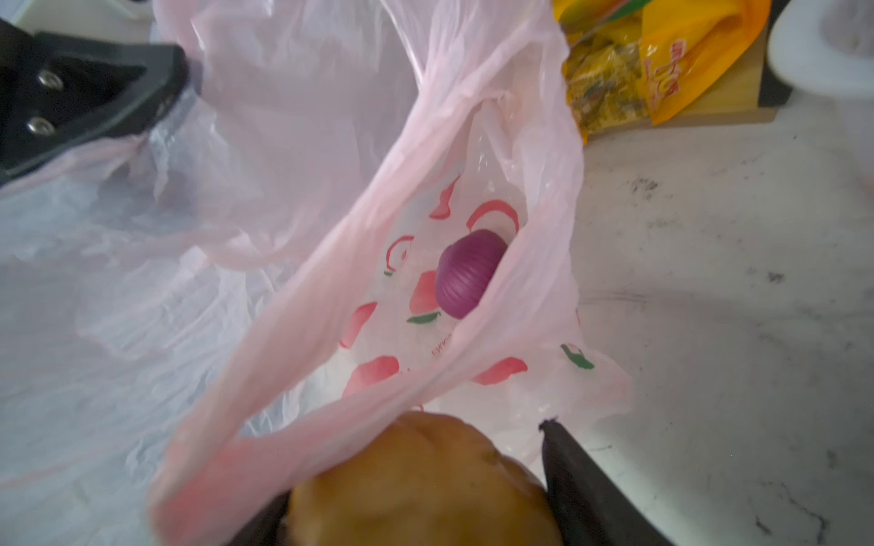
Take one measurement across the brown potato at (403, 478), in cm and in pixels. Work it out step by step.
Physical size ≈ 5.4 cm
Edges: (310, 478), (534, 478)
Size in the image = 534 - 310 = 224 px
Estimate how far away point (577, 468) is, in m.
0.07
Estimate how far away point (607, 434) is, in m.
0.19
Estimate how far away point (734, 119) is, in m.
0.22
